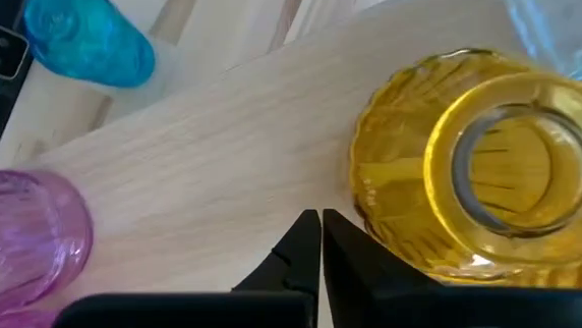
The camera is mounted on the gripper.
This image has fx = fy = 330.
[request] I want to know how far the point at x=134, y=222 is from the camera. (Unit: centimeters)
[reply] 16.5 centimeters
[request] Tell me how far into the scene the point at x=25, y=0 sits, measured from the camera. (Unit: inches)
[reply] 12.2 inches
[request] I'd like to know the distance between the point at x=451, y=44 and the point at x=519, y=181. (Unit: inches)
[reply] 3.4 inches
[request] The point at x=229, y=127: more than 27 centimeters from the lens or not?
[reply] no
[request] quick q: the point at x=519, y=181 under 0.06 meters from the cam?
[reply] no
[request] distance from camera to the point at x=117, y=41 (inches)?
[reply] 10.1 inches
